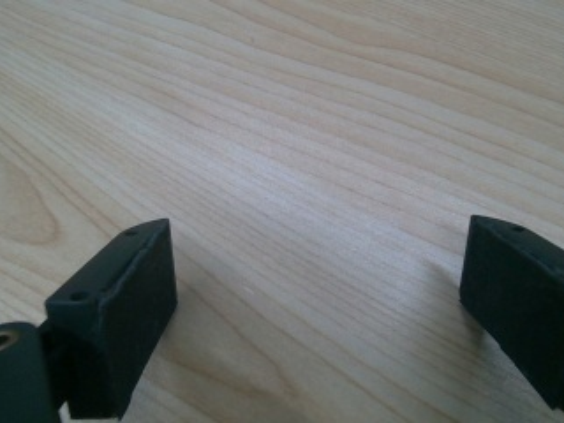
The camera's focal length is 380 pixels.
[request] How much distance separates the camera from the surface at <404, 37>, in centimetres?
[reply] about 16 centimeters
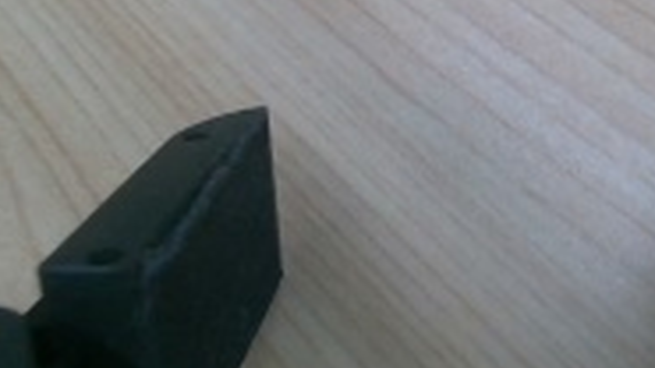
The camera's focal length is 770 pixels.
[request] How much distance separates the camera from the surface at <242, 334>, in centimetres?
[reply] about 9 centimeters
